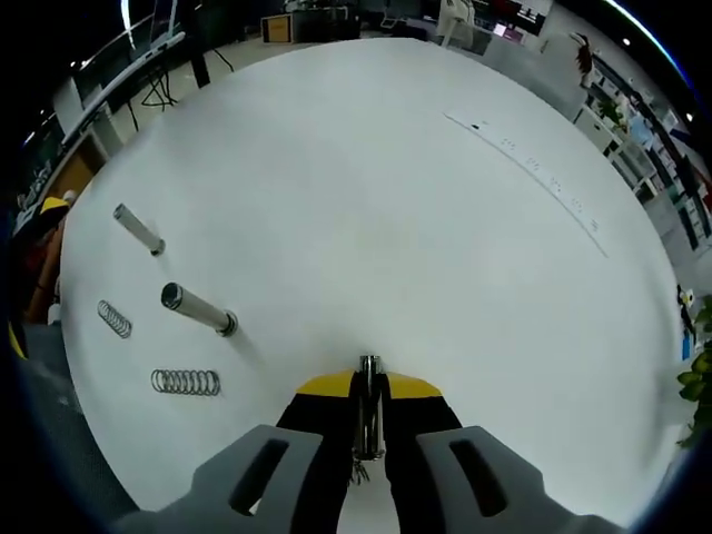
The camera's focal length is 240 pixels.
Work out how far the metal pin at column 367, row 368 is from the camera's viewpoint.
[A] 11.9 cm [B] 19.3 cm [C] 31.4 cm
A

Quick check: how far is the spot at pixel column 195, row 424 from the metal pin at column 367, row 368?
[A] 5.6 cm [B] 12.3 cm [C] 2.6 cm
B

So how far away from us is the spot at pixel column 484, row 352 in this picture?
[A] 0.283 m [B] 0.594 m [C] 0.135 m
C

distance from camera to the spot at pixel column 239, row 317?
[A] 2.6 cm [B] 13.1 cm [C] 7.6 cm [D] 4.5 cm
B

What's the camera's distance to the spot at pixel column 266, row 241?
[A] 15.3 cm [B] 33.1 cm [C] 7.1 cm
A

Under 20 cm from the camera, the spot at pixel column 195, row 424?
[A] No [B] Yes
B

